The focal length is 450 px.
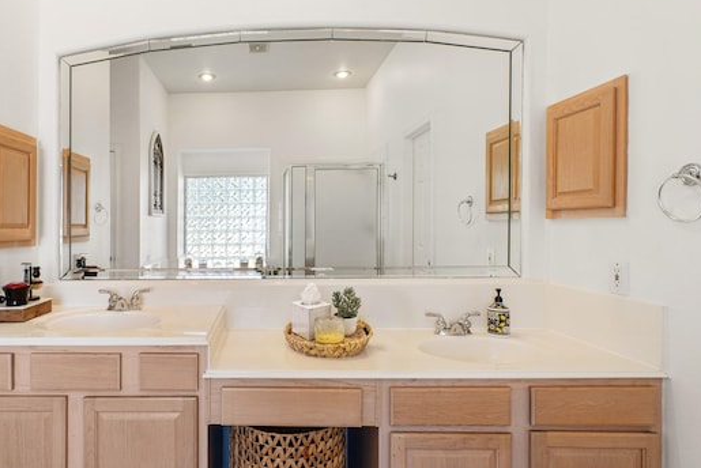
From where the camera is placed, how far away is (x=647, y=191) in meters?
1.43

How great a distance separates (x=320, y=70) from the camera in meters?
1.96

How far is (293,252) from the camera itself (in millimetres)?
1936

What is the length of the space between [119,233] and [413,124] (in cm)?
138

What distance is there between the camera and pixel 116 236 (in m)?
1.93

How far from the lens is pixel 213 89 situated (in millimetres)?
1937

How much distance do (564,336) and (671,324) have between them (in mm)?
474

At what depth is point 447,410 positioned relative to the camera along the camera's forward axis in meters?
1.36

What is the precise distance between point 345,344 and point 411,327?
49cm

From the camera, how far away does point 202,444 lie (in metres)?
1.37

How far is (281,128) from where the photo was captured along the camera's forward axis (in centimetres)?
194

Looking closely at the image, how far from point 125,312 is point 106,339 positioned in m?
0.44

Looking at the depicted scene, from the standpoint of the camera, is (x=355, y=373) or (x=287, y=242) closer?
(x=355, y=373)

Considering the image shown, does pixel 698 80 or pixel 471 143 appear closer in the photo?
pixel 698 80

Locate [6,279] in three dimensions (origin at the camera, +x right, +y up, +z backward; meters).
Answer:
(-1.34, -0.18, -1.66)

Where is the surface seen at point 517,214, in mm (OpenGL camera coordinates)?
(712, 82, -1955)

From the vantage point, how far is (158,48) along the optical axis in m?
1.92

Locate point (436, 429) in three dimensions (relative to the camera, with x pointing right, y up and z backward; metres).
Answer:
(0.26, -0.60, -1.37)

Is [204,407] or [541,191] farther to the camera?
[541,191]

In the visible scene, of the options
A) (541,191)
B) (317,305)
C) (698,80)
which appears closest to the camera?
(698,80)

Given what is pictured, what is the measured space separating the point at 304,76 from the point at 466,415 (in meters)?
1.48

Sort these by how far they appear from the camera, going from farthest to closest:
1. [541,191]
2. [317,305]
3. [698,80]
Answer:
[541,191], [317,305], [698,80]

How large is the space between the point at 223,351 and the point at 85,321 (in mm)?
655
